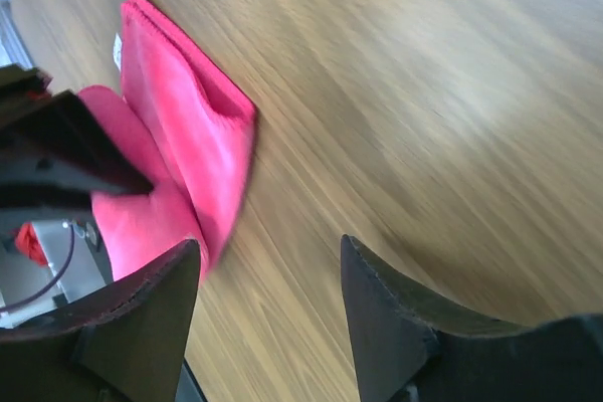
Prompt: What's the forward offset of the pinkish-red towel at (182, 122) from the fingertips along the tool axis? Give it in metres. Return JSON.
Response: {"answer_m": 0.098}

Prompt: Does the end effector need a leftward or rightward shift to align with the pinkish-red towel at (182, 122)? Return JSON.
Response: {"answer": "left"}

